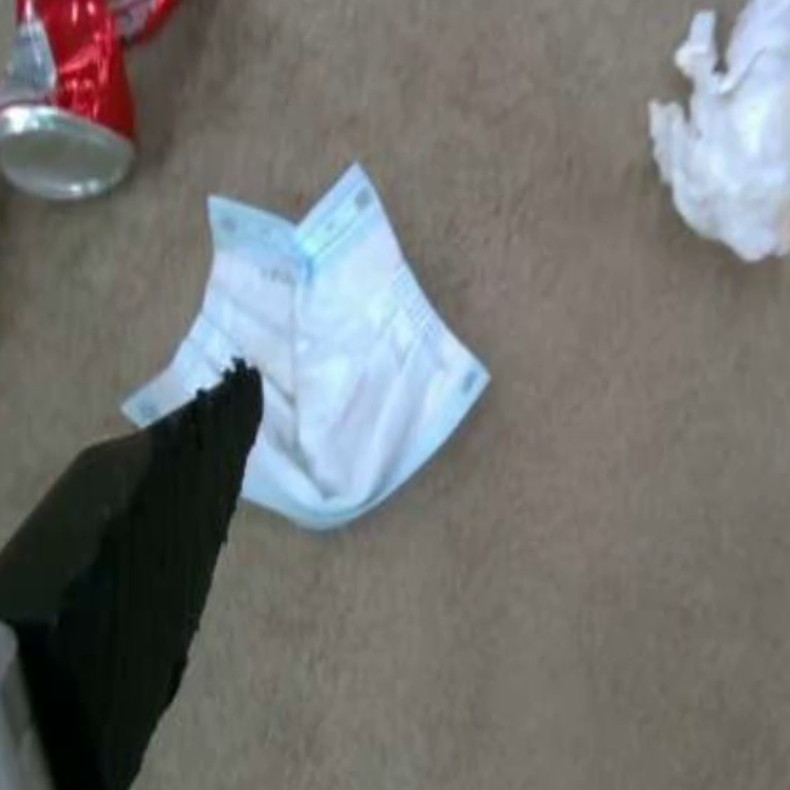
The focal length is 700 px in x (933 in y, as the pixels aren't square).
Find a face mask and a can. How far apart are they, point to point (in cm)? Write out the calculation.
Face mask: pixel (320, 349), depth ~ 27.2 cm
Can: pixel (92, 35), depth ~ 27.0 cm
Difference in the image plane ~ 12.8 cm
Depth difference = 27.2 - 27.0 = 0.2 cm
Total distance = sqrt(difference in the image plane**2 + depth difference**2) = sqrt(12.8**2 + 0.2**2) = 12.8 cm
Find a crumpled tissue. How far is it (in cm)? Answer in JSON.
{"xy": [770, 99], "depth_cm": 27.5}
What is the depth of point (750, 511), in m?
0.272
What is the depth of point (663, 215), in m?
0.294
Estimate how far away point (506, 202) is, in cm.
29.7
